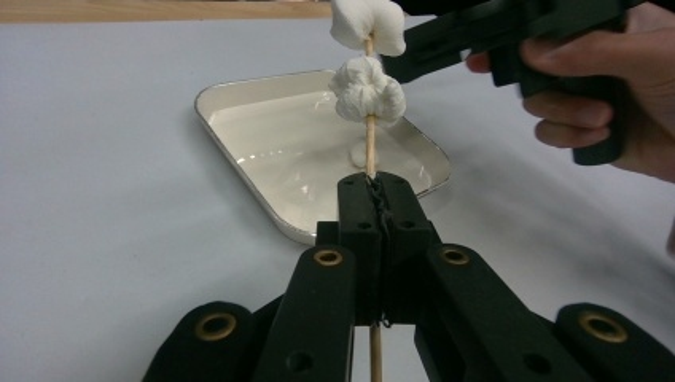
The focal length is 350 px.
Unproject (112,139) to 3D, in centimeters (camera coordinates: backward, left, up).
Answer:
(-21.7, 14.2, 3.3)

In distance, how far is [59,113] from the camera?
22.0 centimetres

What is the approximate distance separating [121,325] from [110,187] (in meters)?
0.08

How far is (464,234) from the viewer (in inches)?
9.40

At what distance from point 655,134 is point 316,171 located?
0.648 ft

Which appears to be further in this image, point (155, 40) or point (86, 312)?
point (155, 40)

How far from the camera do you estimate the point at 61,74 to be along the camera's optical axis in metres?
0.25

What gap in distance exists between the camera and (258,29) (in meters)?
0.38

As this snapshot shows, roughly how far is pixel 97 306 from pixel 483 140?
0.32 metres

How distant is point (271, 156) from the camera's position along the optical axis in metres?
0.24

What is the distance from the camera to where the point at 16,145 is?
19.6 centimetres

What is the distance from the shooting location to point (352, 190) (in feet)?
0.34

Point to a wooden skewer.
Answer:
[370, 147]

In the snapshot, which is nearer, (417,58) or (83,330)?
(83,330)

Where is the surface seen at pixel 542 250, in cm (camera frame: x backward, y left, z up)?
(-24.8, -14.7, -4.3)

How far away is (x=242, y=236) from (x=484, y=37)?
15.9 cm

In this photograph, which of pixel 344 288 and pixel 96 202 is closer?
pixel 344 288

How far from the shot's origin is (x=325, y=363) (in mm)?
48
